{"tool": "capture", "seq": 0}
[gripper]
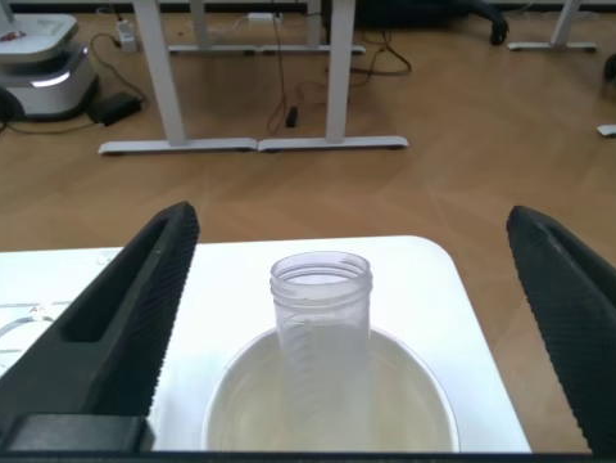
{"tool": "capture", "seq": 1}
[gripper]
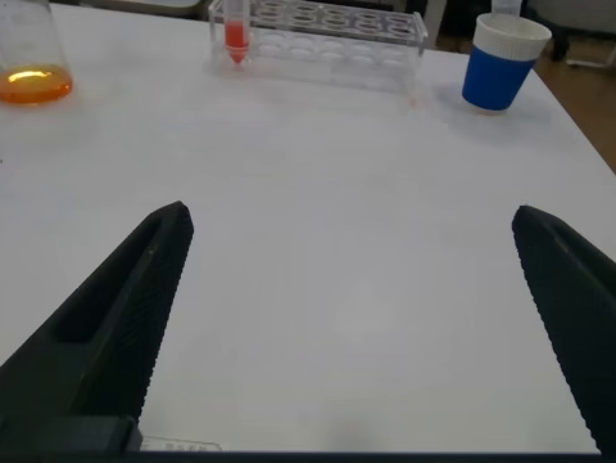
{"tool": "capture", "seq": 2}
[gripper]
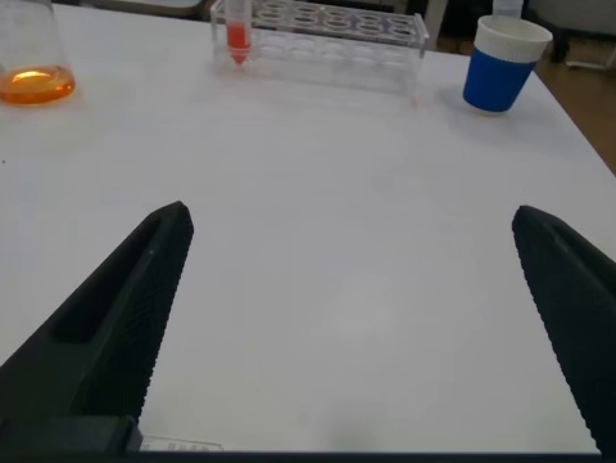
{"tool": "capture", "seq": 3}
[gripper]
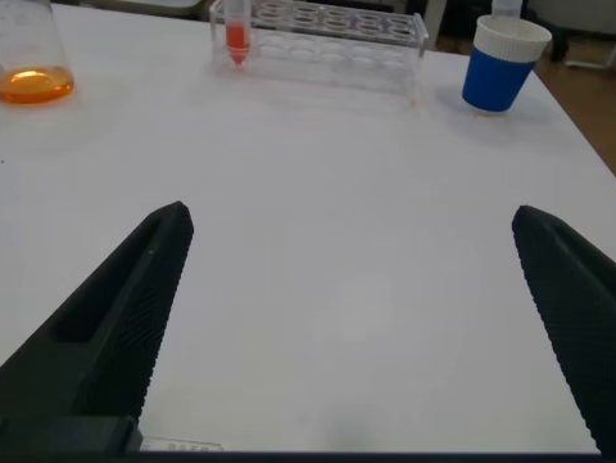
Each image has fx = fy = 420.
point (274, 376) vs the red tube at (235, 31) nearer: Point (274, 376)
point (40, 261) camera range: 0.28 meters
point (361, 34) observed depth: 0.49 meters
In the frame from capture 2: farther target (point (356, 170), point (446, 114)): Point (446, 114)
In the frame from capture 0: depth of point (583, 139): 1.73 meters
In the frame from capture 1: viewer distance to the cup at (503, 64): 0.43 meters
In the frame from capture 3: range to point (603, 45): 3.07 meters
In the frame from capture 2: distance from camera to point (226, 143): 0.40 meters
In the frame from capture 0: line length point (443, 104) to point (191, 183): 1.20 meters
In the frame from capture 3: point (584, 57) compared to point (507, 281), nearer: Point (507, 281)
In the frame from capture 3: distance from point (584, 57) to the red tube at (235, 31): 3.25 meters
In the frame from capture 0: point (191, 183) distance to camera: 1.49 meters
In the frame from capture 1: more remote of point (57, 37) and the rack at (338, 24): The rack at (338, 24)
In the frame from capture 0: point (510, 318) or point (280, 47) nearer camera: Point (510, 318)
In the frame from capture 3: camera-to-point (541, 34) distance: 0.44 meters
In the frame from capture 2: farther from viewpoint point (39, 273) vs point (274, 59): Point (274, 59)
